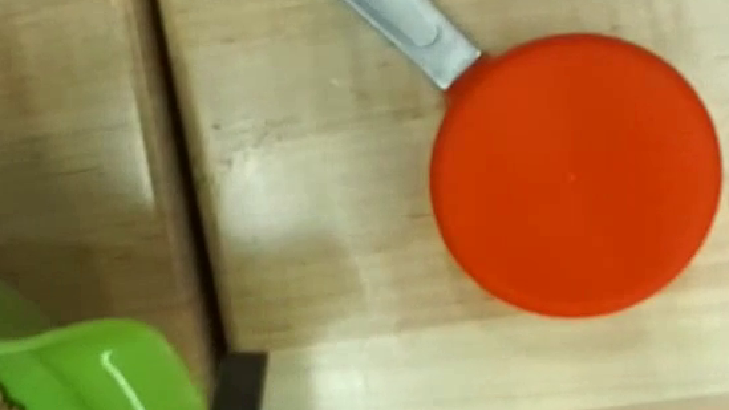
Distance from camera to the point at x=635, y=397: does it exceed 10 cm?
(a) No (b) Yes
(b) Yes
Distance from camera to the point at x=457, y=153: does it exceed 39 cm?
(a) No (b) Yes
(a) No
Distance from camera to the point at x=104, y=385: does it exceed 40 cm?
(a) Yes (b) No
(b) No
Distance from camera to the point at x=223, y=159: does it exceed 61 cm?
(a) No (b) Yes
(a) No
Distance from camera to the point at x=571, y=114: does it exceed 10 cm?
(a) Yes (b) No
(a) Yes
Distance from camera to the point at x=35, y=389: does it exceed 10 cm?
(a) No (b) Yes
(b) Yes
